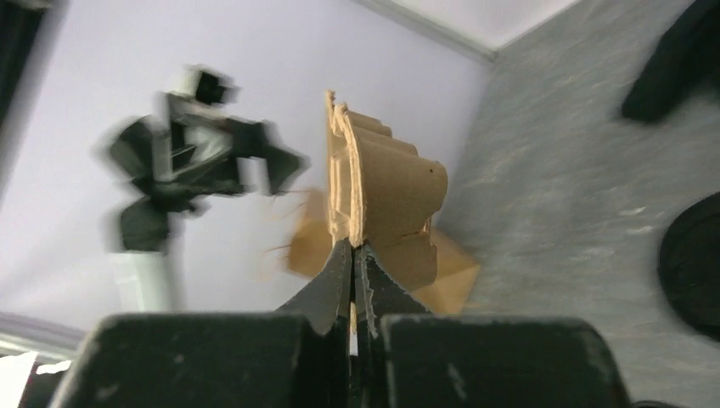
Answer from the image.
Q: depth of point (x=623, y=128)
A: I'd estimate 42.9cm.
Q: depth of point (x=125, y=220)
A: I'd estimate 46.0cm.
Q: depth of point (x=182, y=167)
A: I'd estimate 36.2cm.
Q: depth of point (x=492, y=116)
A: I'd estimate 77.3cm.
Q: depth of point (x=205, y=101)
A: I'd estimate 44.3cm.
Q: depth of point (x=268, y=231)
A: I'd estimate 89.5cm.
